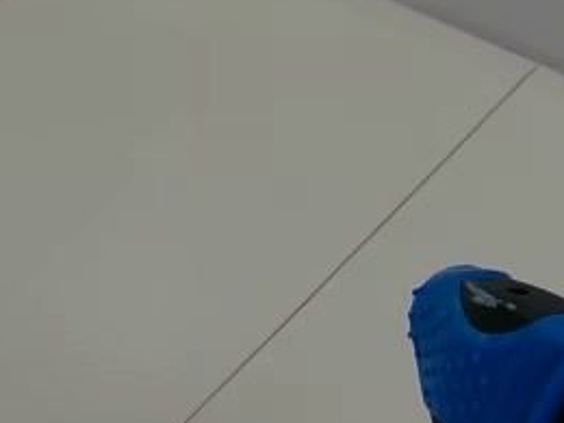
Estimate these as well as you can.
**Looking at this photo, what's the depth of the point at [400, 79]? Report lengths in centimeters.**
43.9

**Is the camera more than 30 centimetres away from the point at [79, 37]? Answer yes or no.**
Yes.

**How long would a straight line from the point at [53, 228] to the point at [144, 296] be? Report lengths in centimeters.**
5.5

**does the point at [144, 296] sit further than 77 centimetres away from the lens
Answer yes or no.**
No.

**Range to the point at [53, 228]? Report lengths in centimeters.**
36.0

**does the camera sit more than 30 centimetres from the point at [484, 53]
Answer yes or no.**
Yes.

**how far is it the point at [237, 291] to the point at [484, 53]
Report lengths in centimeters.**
19.8

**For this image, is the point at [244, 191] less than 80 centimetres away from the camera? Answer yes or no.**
Yes.

